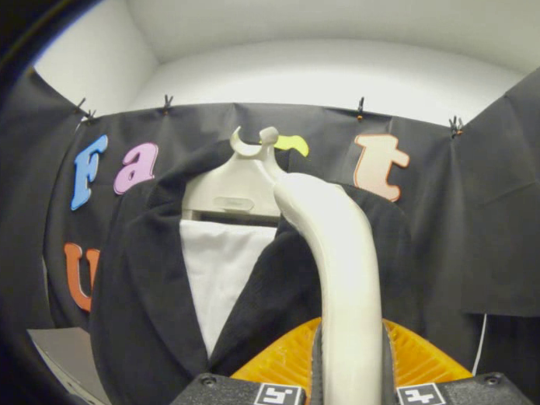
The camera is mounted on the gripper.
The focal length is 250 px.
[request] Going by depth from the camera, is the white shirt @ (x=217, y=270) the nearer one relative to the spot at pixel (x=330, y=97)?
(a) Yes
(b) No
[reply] (a)
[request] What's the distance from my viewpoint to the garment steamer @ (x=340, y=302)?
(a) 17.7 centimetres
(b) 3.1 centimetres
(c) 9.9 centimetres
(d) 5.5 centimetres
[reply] (c)
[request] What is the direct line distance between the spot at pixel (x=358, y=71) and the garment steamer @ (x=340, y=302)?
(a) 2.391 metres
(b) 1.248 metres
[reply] (b)
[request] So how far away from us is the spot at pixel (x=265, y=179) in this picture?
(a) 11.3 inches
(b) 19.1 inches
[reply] (a)
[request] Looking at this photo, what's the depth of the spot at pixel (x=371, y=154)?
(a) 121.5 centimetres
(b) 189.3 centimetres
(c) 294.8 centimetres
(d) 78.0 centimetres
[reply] (d)
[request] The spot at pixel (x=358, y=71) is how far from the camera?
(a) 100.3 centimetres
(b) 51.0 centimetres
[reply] (a)
